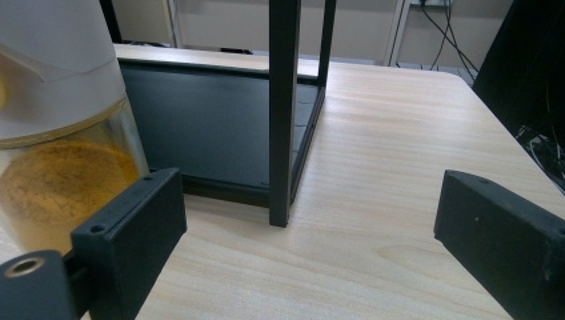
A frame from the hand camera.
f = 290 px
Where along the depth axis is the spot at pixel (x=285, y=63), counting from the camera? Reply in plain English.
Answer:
The depth of the spot at pixel (x=285, y=63) is 4.6 inches.
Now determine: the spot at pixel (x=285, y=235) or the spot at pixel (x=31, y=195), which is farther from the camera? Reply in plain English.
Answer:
Given the spot at pixel (x=285, y=235) and the spot at pixel (x=31, y=195), the farther one from the lens is the spot at pixel (x=285, y=235).
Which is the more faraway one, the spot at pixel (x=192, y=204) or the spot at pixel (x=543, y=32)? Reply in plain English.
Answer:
Between the spot at pixel (x=543, y=32) and the spot at pixel (x=192, y=204), the one that lies farther from the camera is the spot at pixel (x=543, y=32).
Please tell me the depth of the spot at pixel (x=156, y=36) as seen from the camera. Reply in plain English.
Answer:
The distance between the lens and the spot at pixel (x=156, y=36) is 62.8 inches.
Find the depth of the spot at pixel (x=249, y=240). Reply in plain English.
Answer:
From the lens, the spot at pixel (x=249, y=240) is about 6.8 inches away.
